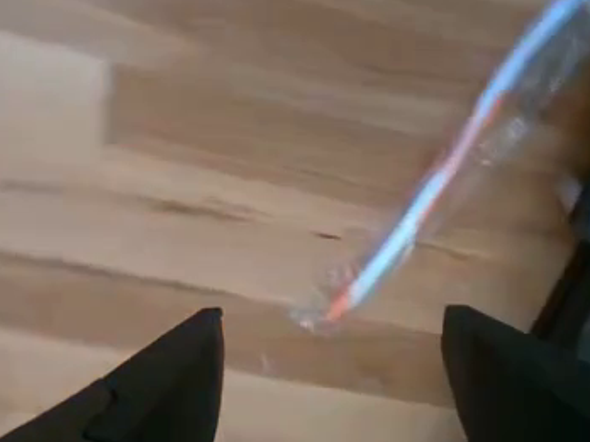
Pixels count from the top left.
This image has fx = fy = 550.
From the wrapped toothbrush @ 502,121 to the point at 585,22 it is 1.7 in.
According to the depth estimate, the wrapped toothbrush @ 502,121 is 8.4 in from the camera.
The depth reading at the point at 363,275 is 9.6 in.
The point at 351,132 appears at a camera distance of 8.4 in.
